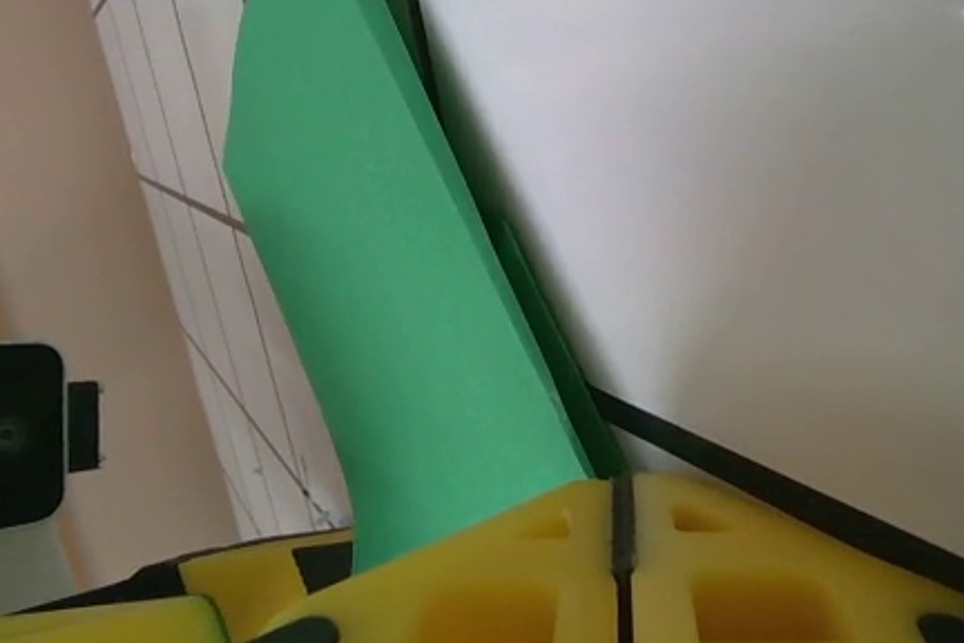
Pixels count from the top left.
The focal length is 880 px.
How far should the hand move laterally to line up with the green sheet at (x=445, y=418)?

left 27 mm

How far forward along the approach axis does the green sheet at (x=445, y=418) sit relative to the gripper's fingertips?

about 39 mm

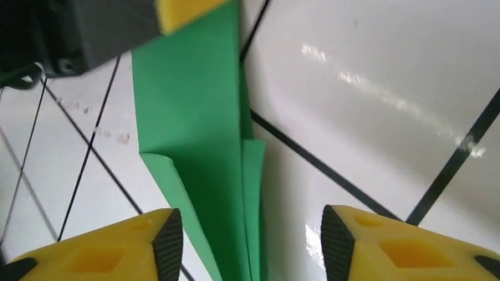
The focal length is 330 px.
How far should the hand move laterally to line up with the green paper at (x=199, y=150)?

left 26 mm

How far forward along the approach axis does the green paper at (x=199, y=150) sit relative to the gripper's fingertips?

about 75 mm

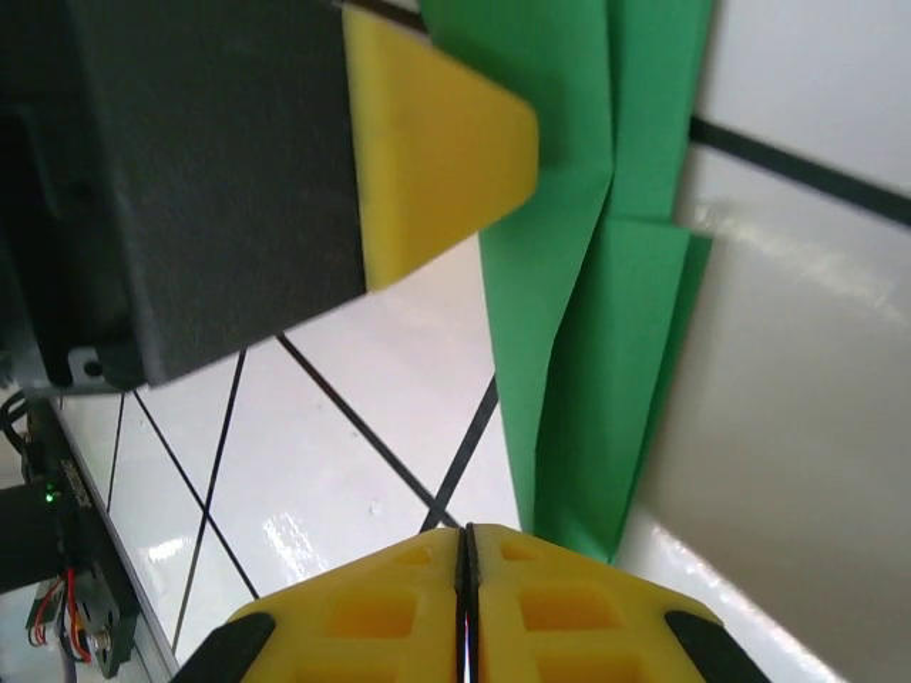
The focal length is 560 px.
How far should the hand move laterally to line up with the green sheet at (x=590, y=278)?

right 23 mm

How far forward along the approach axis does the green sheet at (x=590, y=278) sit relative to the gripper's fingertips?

about 31 mm

